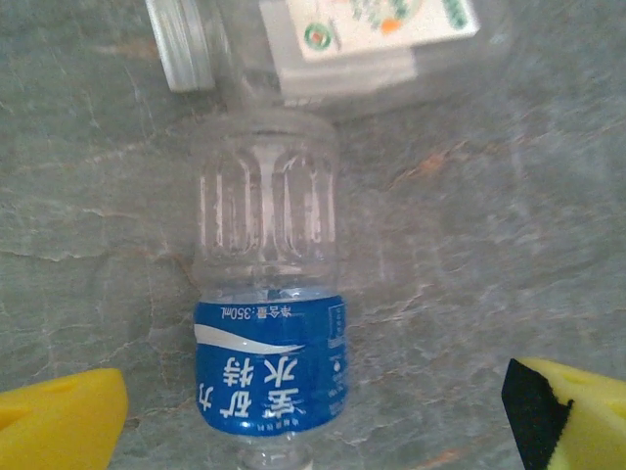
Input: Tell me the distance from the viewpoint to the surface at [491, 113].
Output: 23.9 cm
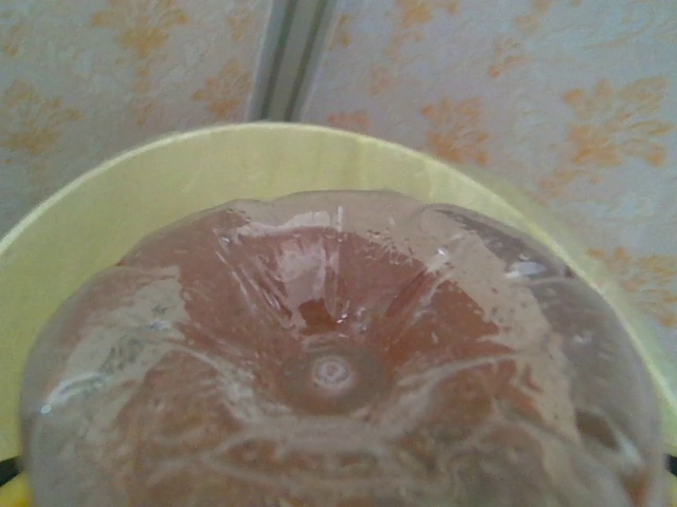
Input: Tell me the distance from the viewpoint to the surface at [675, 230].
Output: 21.8 cm
